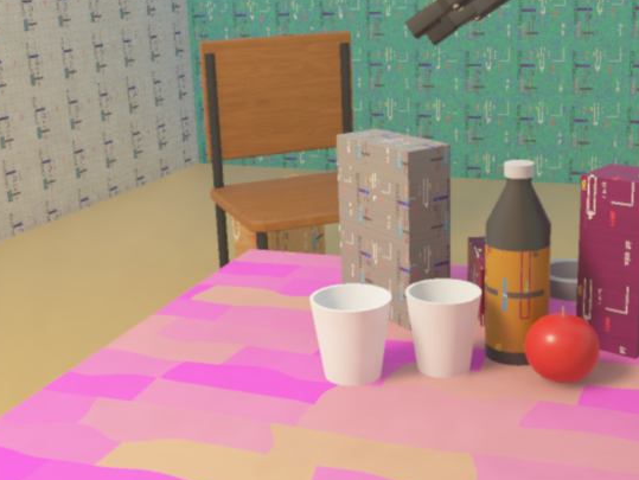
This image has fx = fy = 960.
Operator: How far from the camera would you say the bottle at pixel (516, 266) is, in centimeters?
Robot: Approx. 98.8 cm
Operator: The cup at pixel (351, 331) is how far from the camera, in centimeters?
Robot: Approx. 96.1 cm
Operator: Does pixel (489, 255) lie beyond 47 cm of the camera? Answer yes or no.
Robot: Yes
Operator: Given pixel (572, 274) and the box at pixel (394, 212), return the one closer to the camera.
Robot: The box at pixel (394, 212)
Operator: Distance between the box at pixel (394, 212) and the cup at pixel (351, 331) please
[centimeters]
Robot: Approx. 19.9 cm
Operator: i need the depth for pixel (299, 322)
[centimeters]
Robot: Approx. 116.3 cm
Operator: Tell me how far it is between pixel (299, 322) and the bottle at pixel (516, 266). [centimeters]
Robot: Approx. 29.5 cm
